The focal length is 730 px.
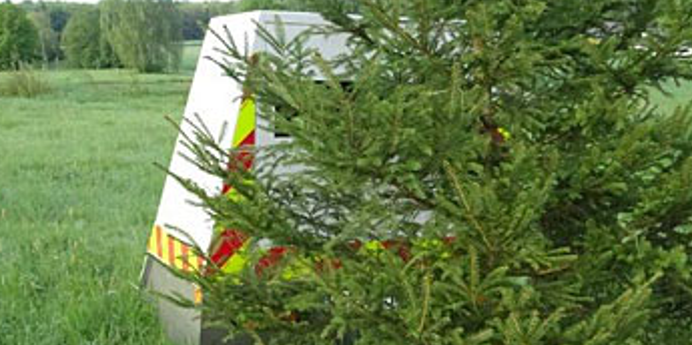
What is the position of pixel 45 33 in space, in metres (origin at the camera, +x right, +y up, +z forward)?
(-26.64, 12.28, 65.29)

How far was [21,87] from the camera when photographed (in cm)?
2958

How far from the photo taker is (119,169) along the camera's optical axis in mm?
10707

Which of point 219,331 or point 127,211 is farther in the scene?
point 127,211

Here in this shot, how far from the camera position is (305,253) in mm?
2260

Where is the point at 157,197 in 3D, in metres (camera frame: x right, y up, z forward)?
(-2.22, -0.30, 8.55)

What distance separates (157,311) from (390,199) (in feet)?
7.77

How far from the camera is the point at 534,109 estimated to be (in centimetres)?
213

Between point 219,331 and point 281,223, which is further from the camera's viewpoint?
point 219,331

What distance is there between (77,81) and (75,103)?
1472 cm

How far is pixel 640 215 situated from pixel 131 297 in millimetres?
3185

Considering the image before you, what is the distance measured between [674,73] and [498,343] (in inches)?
36.9

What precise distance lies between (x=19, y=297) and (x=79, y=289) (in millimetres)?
359

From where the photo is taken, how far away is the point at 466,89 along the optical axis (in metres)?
2.13

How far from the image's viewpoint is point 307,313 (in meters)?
2.51

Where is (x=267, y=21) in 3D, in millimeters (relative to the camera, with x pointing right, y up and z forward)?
(-313, 605, 2959)

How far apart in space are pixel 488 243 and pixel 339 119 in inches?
19.5

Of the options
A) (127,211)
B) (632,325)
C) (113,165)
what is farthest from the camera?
(113,165)

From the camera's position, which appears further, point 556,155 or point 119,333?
point 119,333

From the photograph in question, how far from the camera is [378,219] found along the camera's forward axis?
6.85 feet

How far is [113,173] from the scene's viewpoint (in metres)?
10.3

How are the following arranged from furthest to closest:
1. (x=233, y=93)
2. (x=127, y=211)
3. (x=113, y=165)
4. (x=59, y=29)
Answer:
(x=59, y=29) > (x=113, y=165) > (x=127, y=211) > (x=233, y=93)

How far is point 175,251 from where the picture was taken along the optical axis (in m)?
3.65
